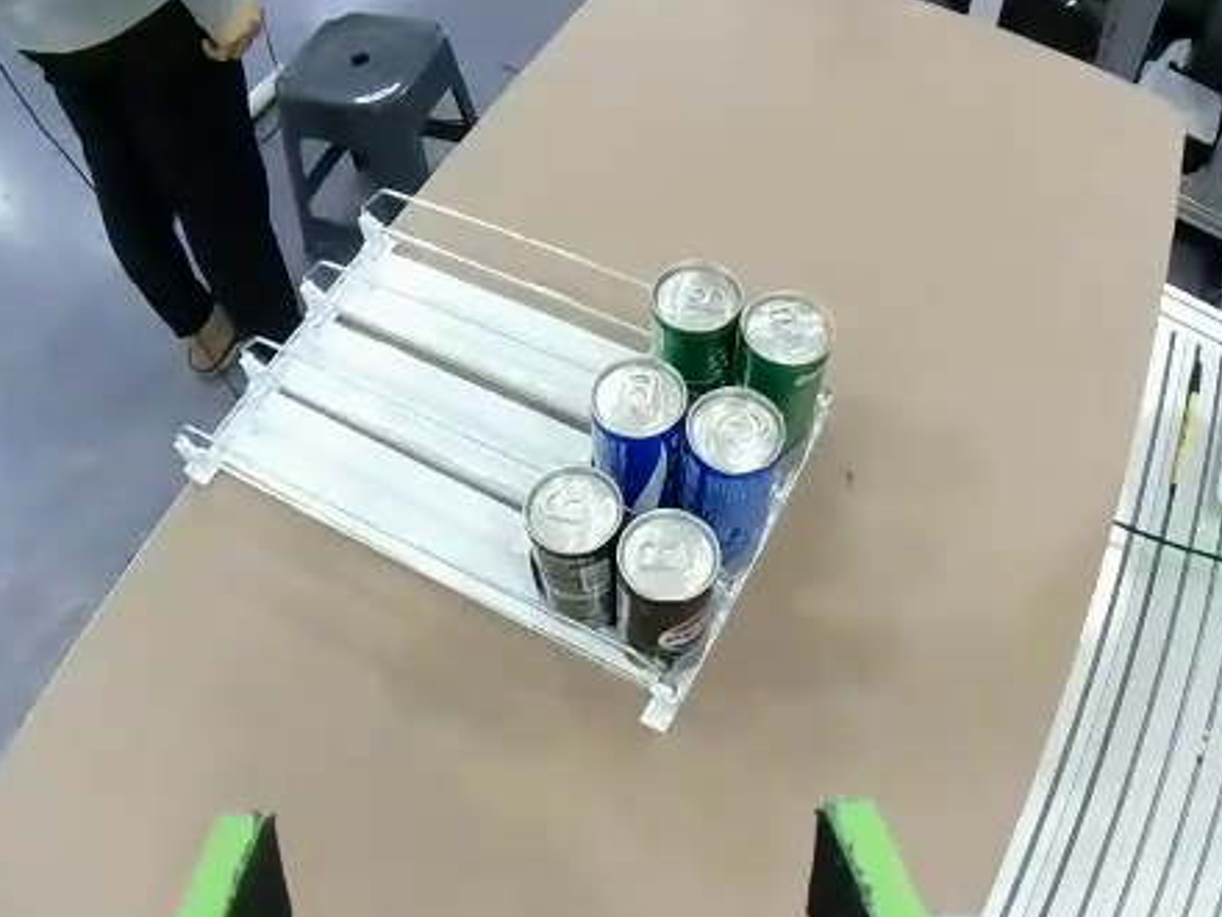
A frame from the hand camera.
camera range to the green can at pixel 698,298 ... 0.549 metres.
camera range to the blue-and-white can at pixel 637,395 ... 0.522 metres.
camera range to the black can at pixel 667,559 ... 0.497 metres.
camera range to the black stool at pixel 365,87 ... 1.562 metres.
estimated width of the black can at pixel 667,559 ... 0.047 metres.
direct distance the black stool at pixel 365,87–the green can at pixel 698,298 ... 1.241 metres.
